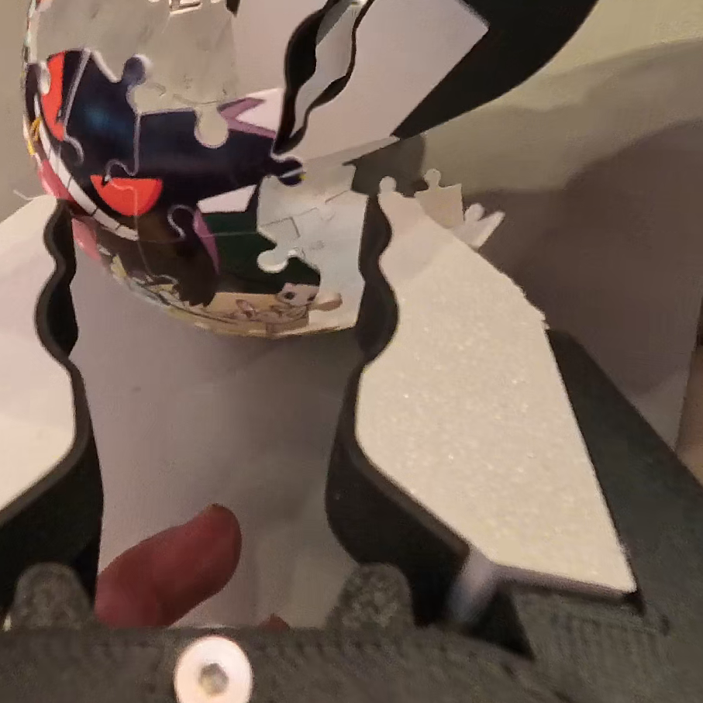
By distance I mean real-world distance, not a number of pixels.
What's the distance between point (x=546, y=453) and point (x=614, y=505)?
0.8 centimetres
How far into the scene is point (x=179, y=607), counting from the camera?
13.5 centimetres
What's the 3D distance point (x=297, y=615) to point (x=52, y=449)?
15.0 centimetres
